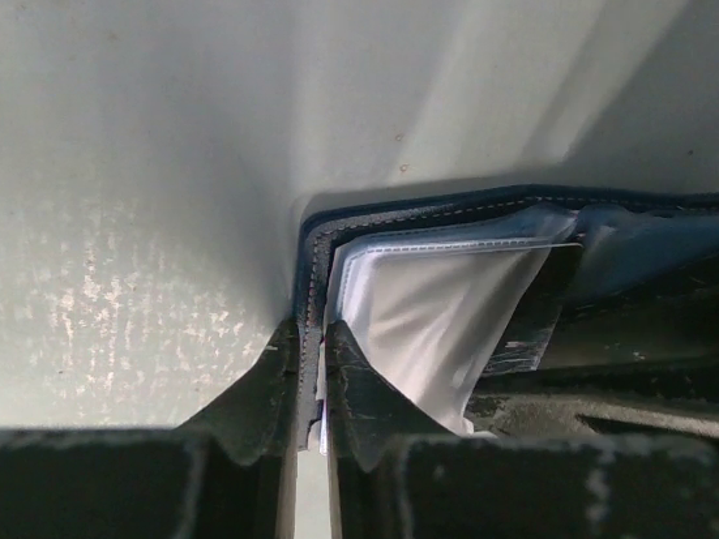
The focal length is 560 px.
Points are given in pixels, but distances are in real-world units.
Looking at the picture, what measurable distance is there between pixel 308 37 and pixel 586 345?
4.80 inches

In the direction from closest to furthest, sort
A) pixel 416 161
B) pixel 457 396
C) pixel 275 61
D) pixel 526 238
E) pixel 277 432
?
pixel 277 432 → pixel 275 61 → pixel 416 161 → pixel 526 238 → pixel 457 396

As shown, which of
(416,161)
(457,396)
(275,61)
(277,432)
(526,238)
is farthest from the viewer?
(457,396)

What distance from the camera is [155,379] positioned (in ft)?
0.48

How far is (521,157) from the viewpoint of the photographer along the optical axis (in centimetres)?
13.5

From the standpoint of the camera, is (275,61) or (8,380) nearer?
(275,61)

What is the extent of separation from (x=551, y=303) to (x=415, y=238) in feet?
0.18

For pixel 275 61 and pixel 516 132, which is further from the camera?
pixel 516 132

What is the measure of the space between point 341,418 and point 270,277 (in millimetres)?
56

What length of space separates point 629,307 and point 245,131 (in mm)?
117

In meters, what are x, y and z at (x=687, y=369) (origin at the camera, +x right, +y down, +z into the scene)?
(0.074, 0.023, 0.131)

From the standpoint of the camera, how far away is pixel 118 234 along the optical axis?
109mm

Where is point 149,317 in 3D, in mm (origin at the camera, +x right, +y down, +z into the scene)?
(-49, 11, 128)

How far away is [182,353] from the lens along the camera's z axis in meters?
0.14

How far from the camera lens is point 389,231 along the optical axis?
13.4cm

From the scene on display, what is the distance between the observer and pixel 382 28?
9.9cm

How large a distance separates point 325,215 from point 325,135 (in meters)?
0.02

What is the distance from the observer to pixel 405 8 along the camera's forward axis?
98mm

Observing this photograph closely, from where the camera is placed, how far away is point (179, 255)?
4.66 inches

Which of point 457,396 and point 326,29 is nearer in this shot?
point 326,29

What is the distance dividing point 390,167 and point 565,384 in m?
0.08

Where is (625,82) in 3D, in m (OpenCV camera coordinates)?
(0.060, -0.042, 0.131)

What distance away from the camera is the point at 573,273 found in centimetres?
16.0
